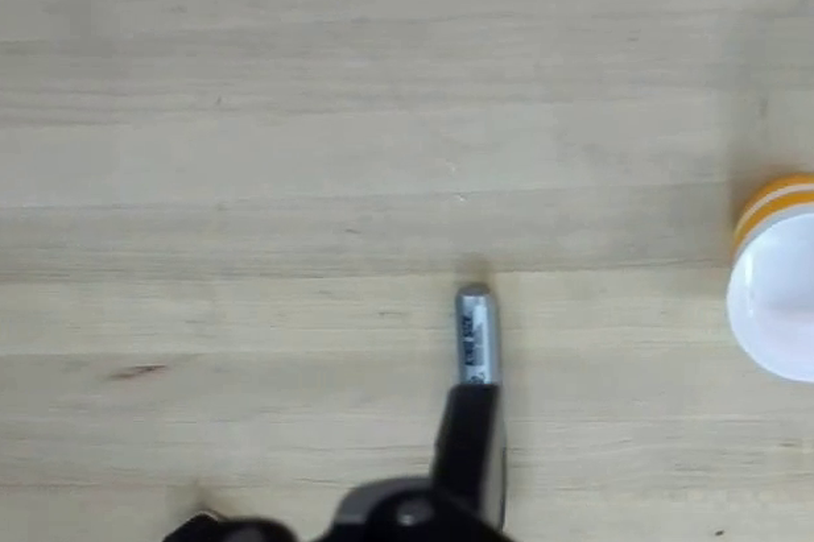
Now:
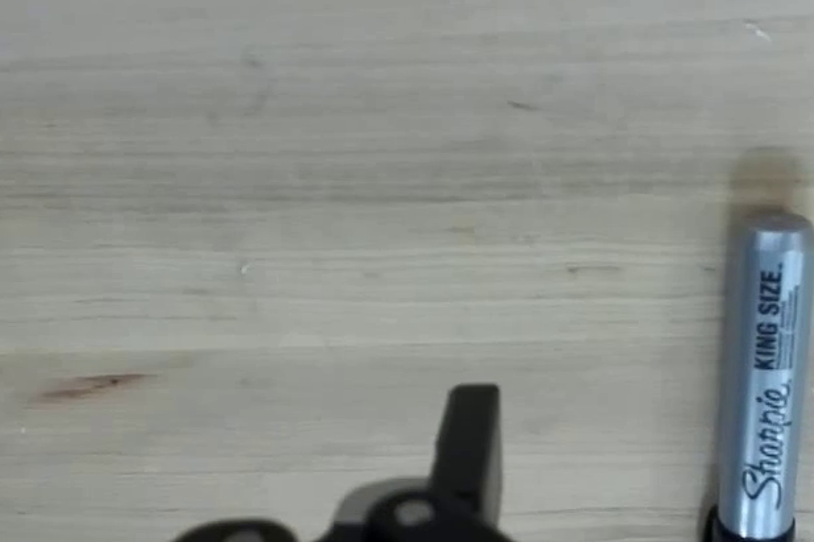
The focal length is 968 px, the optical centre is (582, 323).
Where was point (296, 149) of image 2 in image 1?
[242, 250]
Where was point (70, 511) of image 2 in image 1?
[123, 443]
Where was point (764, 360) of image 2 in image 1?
[469, 360]
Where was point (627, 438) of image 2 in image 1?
[418, 405]
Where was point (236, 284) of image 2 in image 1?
[212, 318]
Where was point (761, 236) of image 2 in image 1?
[464, 298]
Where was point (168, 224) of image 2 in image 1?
[178, 286]
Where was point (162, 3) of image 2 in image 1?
[177, 179]
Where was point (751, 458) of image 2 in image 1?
hidden
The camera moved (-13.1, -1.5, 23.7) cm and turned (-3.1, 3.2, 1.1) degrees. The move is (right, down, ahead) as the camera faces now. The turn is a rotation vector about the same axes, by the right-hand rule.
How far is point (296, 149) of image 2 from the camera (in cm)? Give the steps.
Match in image 1: (242, 250)
Lens distortion: small
With the camera's turn undone = (242, 250) rotated by (3.1, -3.2, -1.1) degrees = (176, 202)
Disparity in x = 176 - 296 = -120 px
Pixels from centre = 176 - 582 = -406 px
Depth = (focal length × move right - pixels from centre × move ahead) / disparity = (968 × (-13.1) - (-406) × 23.7) / (-120) = (-12680.8 - (-9622.2)) / (-120) = -3058.6 / (-120) = 25.5 cm
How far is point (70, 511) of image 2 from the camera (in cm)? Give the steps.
Match in image 1: (123, 443)
Lens distortion: small
With the camera's turn undone = (123, 443) rotated by (3.1, -3.2, -1.1) degrees = (60, 402)
Disparity in y = 402 - 511 = -109 px
Pixels from centre = 402 - 323 = 79 px
Depth = (focal length × move down - pixels from centre × move ahead) / disparity = (968 × (-1.5) - 79 × 23.7) / (-109) = (-1452 - 1872.3) / (-109) = -3324.3 / (-109) = 30.5 cm
